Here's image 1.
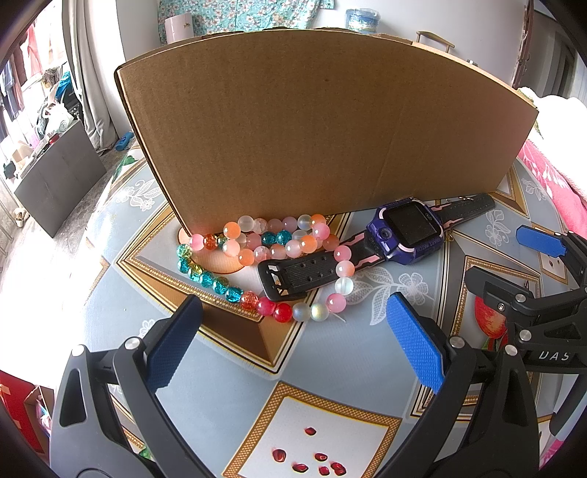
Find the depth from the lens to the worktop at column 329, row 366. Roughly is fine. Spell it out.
One hundred eight millimetres.

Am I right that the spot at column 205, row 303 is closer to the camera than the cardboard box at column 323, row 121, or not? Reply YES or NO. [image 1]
NO.

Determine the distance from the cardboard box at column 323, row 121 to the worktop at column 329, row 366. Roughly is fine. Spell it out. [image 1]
One hundred twenty-four millimetres.

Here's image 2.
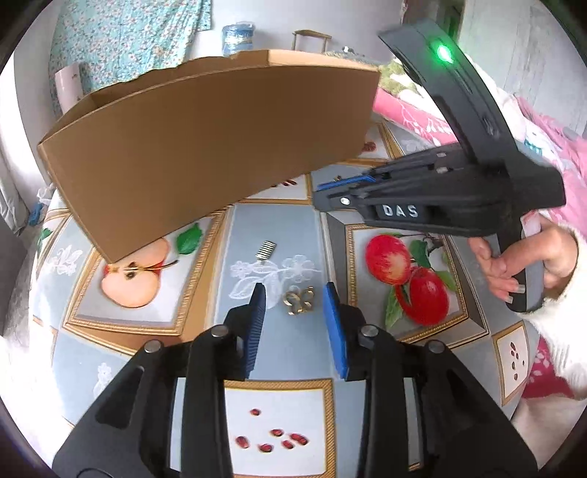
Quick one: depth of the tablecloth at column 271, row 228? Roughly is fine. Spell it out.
One hundred eighty-nine millimetres.

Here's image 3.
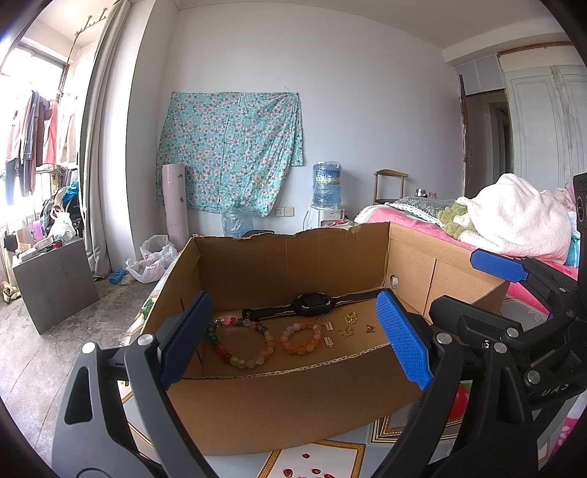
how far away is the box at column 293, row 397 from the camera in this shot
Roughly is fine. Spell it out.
Ninety-six millimetres.

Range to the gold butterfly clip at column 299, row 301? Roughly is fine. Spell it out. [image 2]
One hundred fifty millimetres.

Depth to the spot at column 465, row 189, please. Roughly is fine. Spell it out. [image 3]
One thousand nine hundred fifty millimetres.

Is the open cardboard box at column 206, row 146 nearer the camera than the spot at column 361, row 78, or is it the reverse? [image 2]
The open cardboard box at column 206, row 146.

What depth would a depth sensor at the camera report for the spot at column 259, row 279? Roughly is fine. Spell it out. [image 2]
One hundred fifty-eight millimetres.

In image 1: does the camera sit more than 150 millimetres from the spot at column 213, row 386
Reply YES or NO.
NO.

